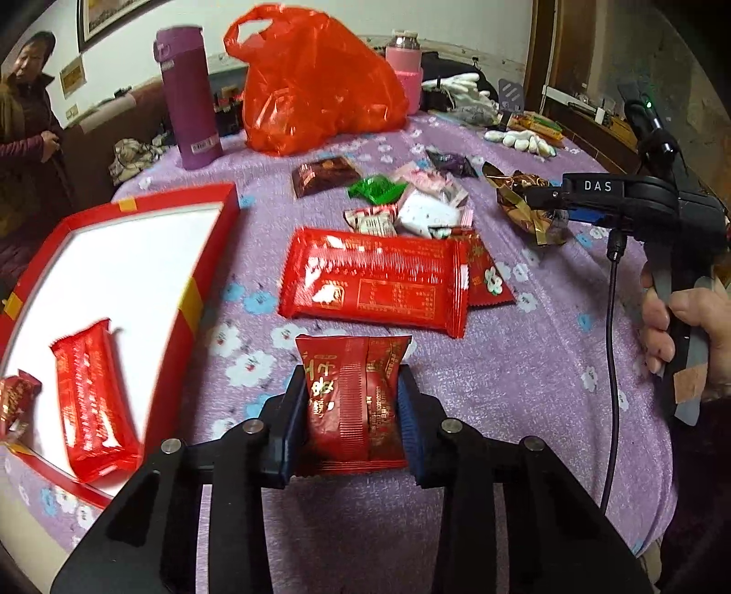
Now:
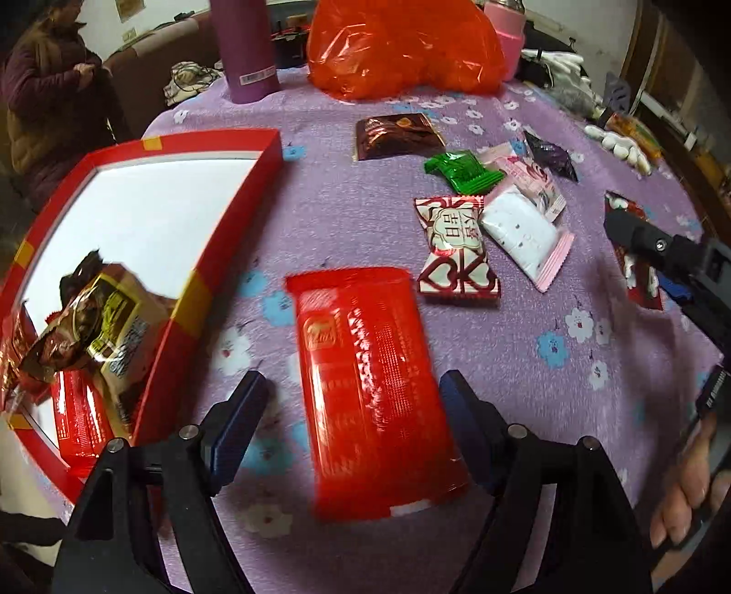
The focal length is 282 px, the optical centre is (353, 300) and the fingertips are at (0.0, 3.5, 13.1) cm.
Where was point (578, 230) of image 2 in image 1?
[483, 211]
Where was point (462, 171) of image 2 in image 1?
[377, 188]
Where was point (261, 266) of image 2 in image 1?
[237, 279]
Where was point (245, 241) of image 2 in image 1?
[219, 266]
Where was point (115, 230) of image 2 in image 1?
[101, 281]
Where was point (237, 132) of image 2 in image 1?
[201, 188]
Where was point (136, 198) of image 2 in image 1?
[118, 250]
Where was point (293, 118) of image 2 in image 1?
[241, 175]
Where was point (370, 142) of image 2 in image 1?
[304, 184]
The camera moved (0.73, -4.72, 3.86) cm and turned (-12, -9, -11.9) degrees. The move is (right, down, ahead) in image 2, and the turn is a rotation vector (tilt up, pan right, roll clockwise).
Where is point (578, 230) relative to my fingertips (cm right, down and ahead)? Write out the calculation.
In image 1: (483, 211)
Lens distortion: too large to triangulate
Depth by eye ≈ 15.8 cm
Right of the camera ≈ 17.2 cm
Down from the camera ≈ -5.3 cm
Offset = (right, down, depth) - fingertips = (17.2, -5.3, 15.8) - (0.0, 3.5, 13.1) = (17.2, -8.8, 2.7) cm
Is that point where the fingertips would close? no
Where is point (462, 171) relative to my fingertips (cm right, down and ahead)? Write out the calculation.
In image 1: (377, 188)
Lens distortion: too large to triangulate
Depth by eye ≈ 15.9 cm
Right of the camera ≈ 7.1 cm
Down from the camera ≈ -8.4 cm
Offset = (right, down, depth) - fingertips = (7.1, -8.4, 15.9) - (0.0, 3.5, 13.1) = (7.1, -11.9, 2.8) cm
Is that point where the fingertips would close? no
